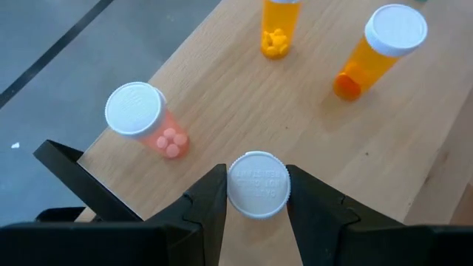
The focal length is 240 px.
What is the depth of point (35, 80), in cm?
123.3
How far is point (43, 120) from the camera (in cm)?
117.1
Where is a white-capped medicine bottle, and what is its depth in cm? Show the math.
Pixel: (257, 183)
Edge pixels: (259, 151), (259, 219)
Apparent size = 219 − 151 = 68 px
True size ≈ 2.6 cm
Distance from the camera = focal length × true size ÷ apparent size = 240 × 2.6 ÷ 68 = 9.2 cm
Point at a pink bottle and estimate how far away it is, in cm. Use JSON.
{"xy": [140, 117], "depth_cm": 10.5}
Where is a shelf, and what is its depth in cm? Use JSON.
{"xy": [318, 111], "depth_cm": 16.1}
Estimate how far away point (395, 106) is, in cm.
16.0
